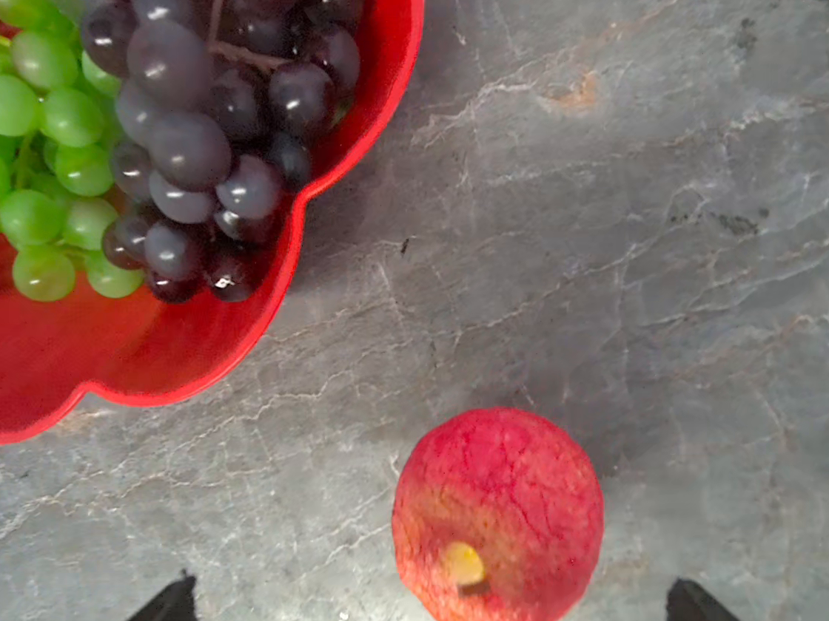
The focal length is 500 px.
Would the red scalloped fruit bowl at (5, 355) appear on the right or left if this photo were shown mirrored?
right
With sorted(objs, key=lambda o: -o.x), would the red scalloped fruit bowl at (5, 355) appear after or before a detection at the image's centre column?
after
